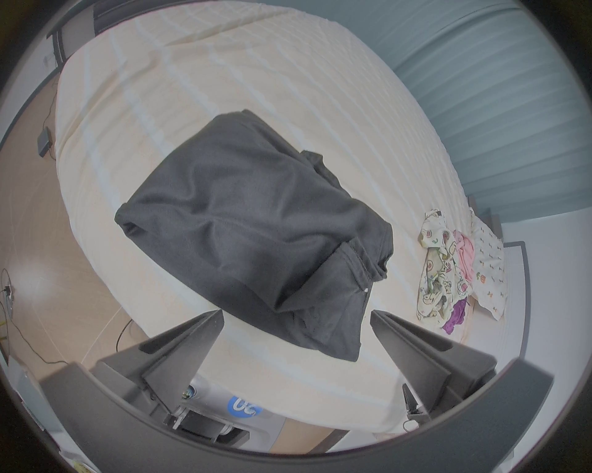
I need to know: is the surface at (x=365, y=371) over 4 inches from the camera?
Yep.
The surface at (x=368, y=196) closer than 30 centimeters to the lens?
Yep.
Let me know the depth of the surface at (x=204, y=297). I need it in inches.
Around 5.3 inches.
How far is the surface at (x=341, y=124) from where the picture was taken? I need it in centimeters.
Around 25.4 centimeters.
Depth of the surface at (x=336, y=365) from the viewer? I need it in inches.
Around 7.6 inches.
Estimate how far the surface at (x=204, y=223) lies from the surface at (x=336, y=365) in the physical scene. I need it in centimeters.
Around 25.6 centimeters.
